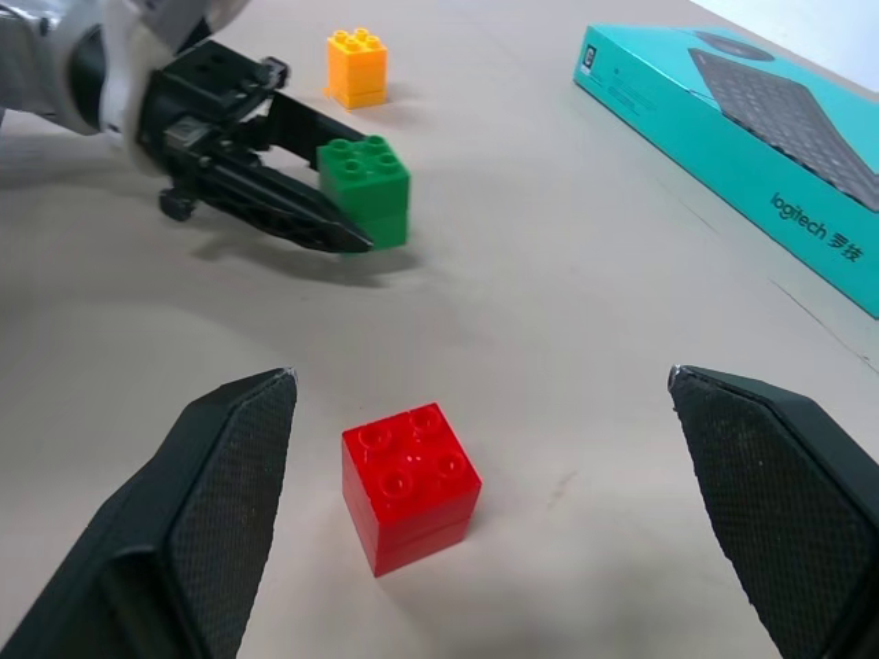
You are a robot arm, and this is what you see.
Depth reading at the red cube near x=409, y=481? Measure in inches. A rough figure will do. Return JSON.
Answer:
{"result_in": 5}
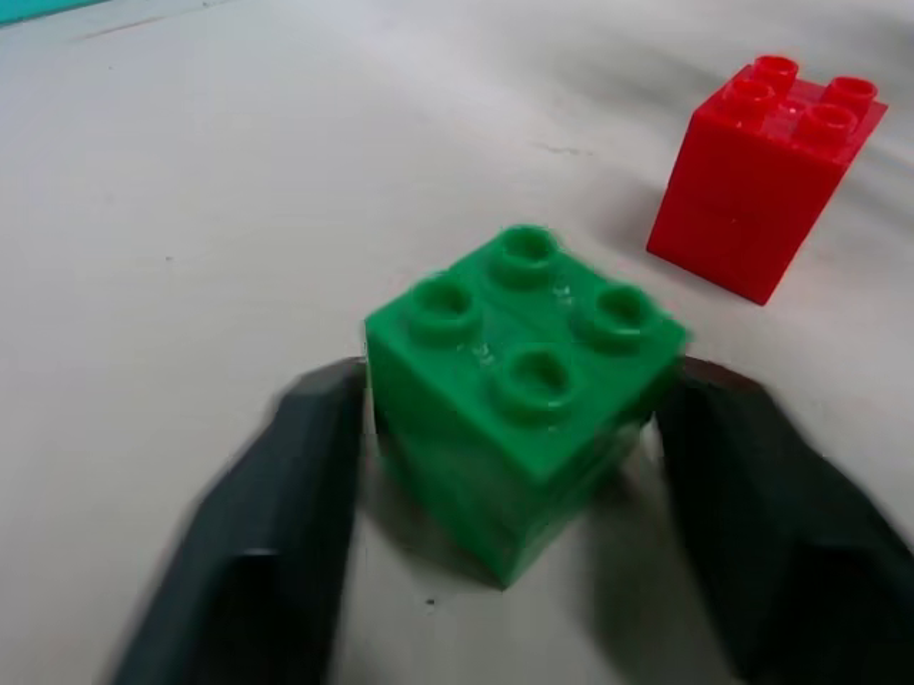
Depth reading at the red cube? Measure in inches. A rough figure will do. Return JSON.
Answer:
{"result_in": 4}
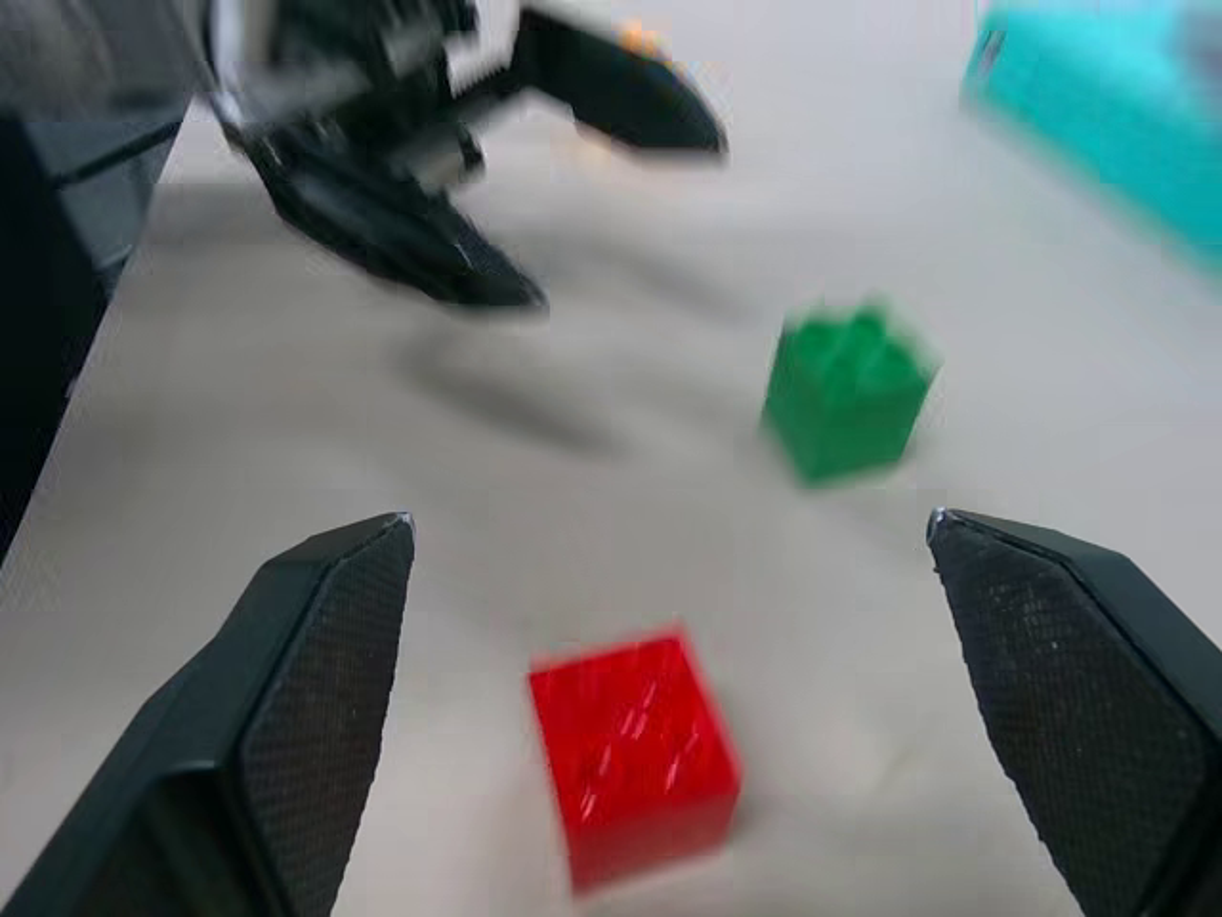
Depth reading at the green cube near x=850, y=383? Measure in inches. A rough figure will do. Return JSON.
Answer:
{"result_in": 7}
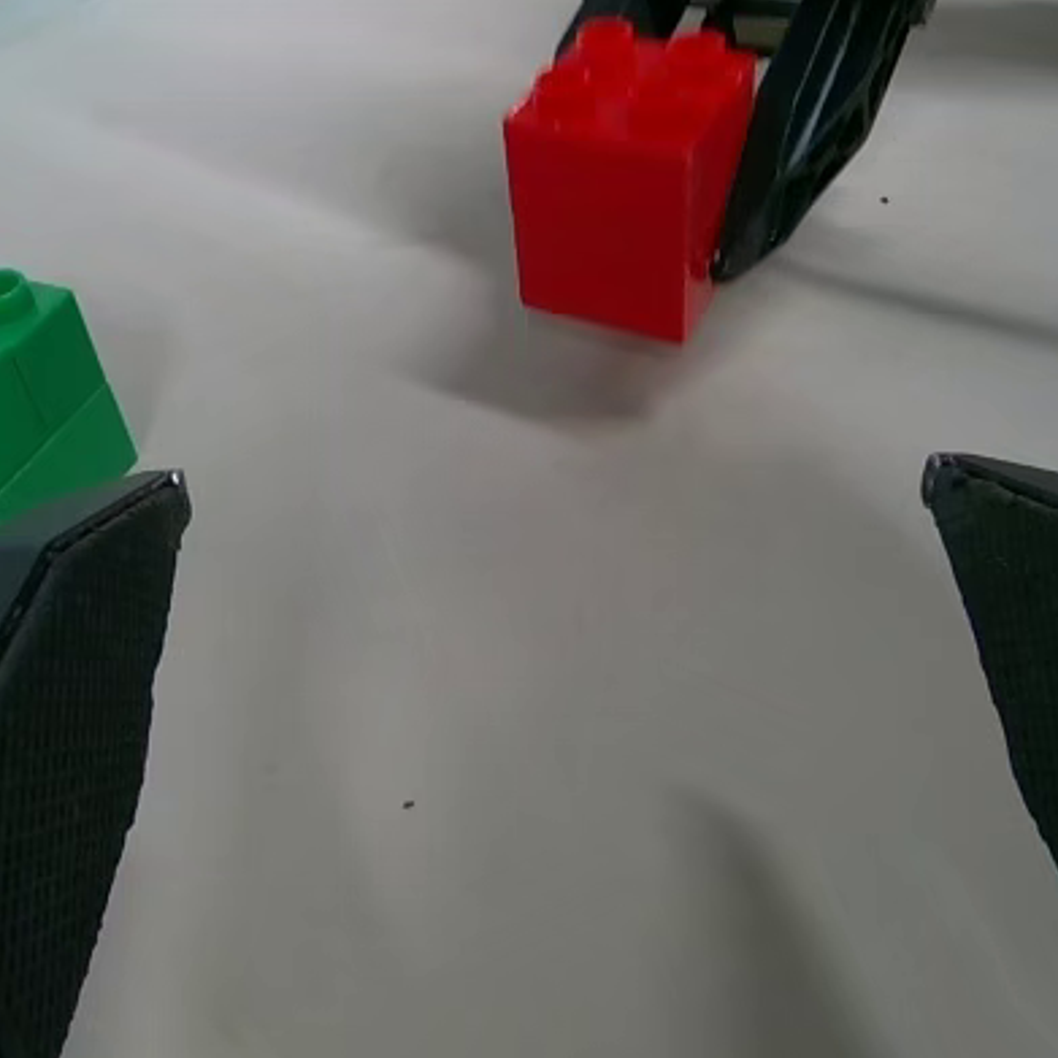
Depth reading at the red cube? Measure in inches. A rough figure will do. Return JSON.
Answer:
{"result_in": 6}
